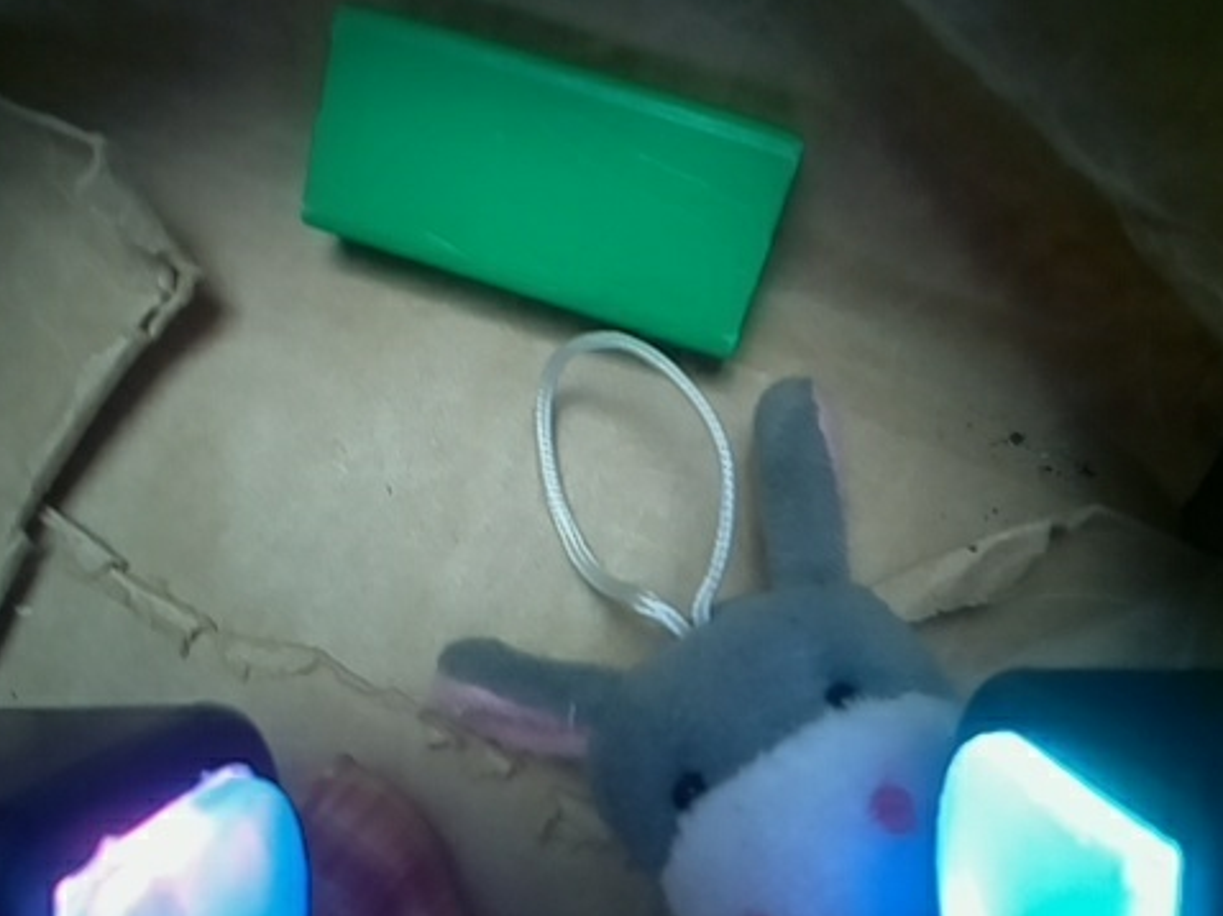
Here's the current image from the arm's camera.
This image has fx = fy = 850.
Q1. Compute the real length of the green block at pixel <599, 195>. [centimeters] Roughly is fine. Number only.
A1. 6

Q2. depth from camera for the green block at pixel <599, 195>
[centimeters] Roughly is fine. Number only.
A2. 11

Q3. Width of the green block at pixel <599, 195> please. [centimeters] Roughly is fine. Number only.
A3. 3

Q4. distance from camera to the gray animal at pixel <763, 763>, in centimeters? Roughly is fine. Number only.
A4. 7

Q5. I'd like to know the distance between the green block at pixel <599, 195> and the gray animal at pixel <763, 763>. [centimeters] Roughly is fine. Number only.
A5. 7

